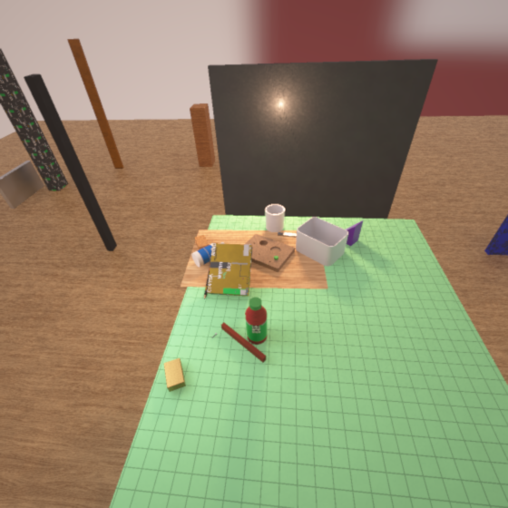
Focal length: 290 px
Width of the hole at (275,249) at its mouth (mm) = 37
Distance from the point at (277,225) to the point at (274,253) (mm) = 146
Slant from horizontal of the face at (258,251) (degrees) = 0
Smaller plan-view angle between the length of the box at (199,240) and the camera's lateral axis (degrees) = 67
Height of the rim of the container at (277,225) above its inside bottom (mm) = 78
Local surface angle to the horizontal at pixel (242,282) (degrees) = 34
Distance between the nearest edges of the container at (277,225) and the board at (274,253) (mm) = 57
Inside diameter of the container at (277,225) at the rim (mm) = 65
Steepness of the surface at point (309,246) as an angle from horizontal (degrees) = 90
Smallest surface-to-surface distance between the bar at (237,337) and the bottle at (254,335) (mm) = 10
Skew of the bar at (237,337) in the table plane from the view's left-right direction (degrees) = 42
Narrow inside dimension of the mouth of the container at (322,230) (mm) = 107
